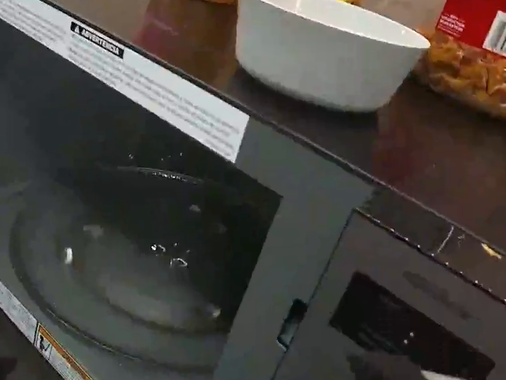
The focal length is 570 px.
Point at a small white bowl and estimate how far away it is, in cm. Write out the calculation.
Pixel: (329, 52)
Endpoints: (237, 22), (405, 77)
Size in the image = √((405 - 237)² + (77 - 22)²) = 177 px
Real size ≈ 9.8 cm
Depth = focal length × real size / size in the image = 570 × 9.8 / 177 = 31.6 cm
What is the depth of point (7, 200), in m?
0.619
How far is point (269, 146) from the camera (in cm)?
28.6
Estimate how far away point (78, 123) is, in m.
0.654
